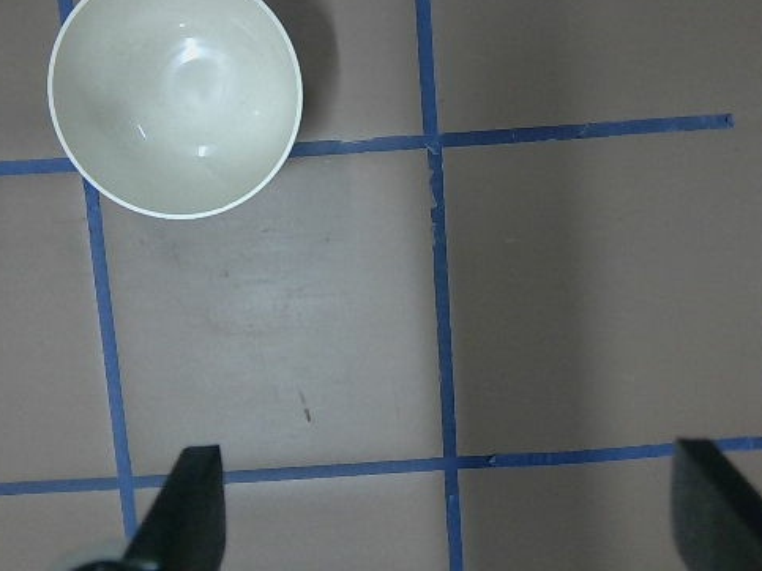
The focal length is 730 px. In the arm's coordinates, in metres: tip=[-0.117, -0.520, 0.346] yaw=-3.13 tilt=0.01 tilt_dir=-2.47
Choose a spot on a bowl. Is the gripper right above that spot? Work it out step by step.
Bowl: at (177, 74)
Spot straight below the gripper: (403, 223)
Offset right in the picture ≈ -0.151 m
Offset up in the picture ≈ 0.107 m
Picture right, in the arm's axes = (cos(yaw), sin(yaw)) = (cos(-3.13), sin(-3.13)) = (-1.000, -0.012)
Picture up, in the arm's axes = (-sin(yaw), cos(yaw)) = (0.012, -1.000)
Move = offset right × picture right + offset up × picture up = -0.151 × (-1.000, -0.012) + 0.107 × (0.012, -1.000) = (0.152, -0.105) m
Target = tip + move = (-0.117, -0.520) + (0.152, -0.105) = (0.035, -0.625) m
Distance to move = √(0.152² + (-0.105)²) = 0.185 m
Lined up (within 0.02 m)? 0.185 ≥ 0.02, so no
